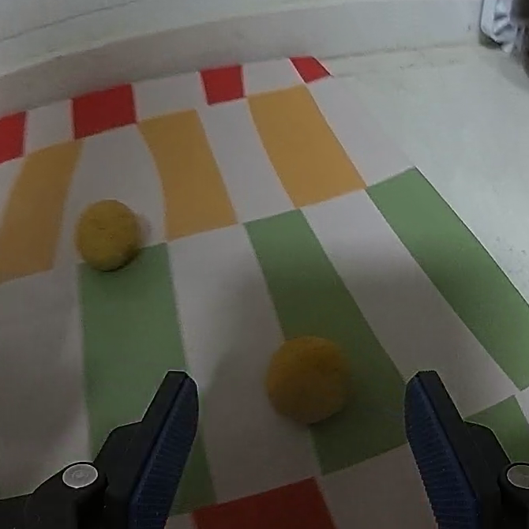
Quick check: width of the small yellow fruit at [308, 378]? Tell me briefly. roughly 2.6 cm
